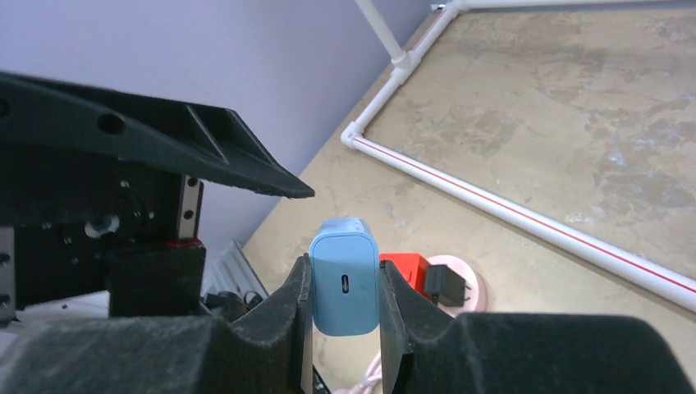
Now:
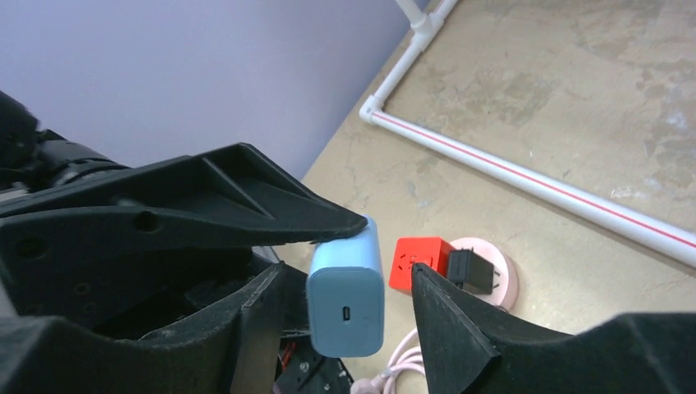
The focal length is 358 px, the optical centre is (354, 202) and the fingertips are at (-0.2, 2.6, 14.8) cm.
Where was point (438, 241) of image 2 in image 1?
[417, 257]
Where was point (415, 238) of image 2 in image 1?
[395, 253]
